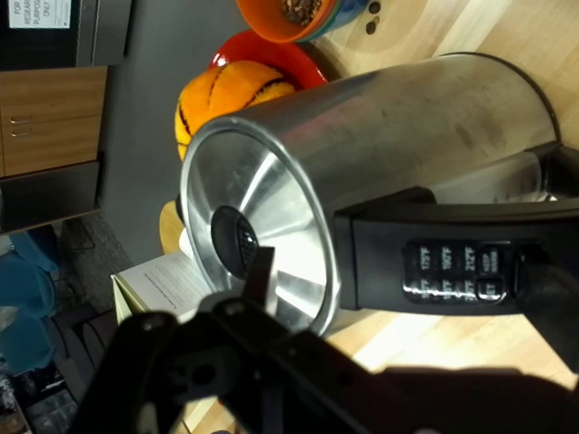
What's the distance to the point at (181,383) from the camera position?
~11.1 cm

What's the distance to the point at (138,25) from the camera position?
~294.0 cm

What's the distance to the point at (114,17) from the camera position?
~299.7 cm

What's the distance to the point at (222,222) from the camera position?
~22.5 cm

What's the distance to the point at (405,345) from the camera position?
~46.3 cm

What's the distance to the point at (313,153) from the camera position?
~18.5 cm

